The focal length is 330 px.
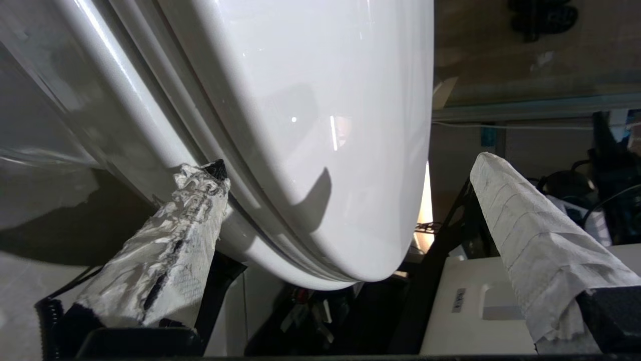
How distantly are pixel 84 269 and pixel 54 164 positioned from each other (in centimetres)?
16.2

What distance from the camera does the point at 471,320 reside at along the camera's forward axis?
0.365m

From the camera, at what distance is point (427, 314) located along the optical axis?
410mm

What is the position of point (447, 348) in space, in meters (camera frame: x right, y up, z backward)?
(0.133, -0.173, -0.346)

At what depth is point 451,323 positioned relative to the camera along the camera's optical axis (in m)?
0.374

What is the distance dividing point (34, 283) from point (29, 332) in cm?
6.3

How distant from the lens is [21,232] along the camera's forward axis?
435 mm

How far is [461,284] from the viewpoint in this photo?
42.4 centimetres

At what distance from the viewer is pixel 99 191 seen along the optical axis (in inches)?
20.25

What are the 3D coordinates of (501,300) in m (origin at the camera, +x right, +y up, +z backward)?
(0.204, -0.133, -0.374)

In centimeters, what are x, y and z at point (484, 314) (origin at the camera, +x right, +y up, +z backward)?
(18.0, -14.6, -36.6)

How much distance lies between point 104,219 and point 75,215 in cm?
3.9

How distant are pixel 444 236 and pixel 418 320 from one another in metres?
0.176

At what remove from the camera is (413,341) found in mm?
379

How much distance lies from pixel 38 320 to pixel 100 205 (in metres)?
0.171

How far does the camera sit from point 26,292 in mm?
433

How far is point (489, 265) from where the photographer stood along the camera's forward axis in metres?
0.437
